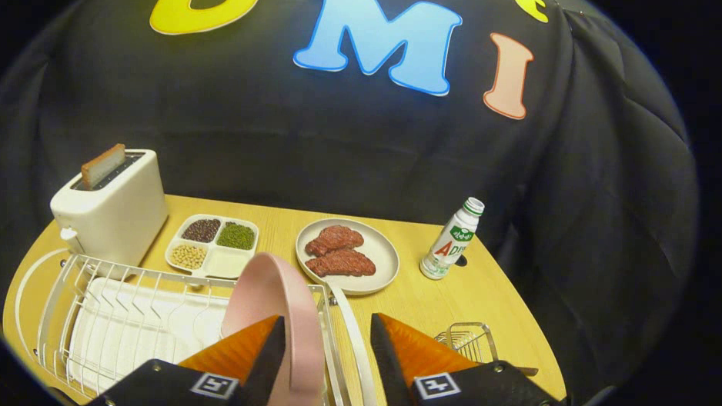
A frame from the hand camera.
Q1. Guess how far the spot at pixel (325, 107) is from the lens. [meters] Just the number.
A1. 0.498

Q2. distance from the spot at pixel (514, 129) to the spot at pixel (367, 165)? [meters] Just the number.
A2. 0.462

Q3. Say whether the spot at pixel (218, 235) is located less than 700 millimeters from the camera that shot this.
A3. yes

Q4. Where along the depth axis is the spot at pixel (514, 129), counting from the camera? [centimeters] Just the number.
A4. 61.0

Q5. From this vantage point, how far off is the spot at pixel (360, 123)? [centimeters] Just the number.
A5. 53.1

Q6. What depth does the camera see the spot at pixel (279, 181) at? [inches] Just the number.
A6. 22.3

